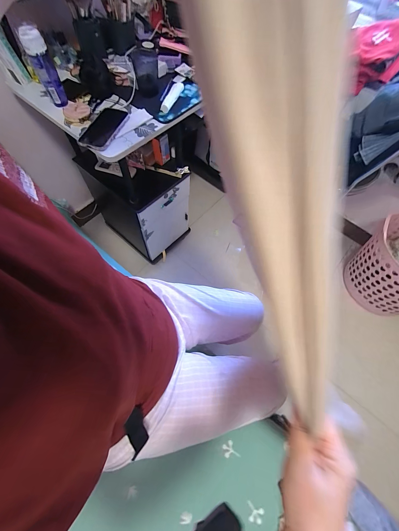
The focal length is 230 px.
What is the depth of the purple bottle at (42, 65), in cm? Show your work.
Edges: (24, 23), (62, 107)
Physical span ~ 24.3 cm
Apparent span = sqrt((62 - 24)**2 + (107 - 23)**2) = 92 px
Depth = focal length * physical span / apparent span = 230 * 24.3 / 92 = 60.8 cm
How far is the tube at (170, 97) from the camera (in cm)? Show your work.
Edges: (181, 82), (161, 113)
Physical span ~ 11.0 cm
Apparent span = sqrt((181 - 161)**2 + (113 - 82)**2) = 37 px
Depth = focal length * physical span / apparent span = 230 * 11.0 / 37 = 68.4 cm
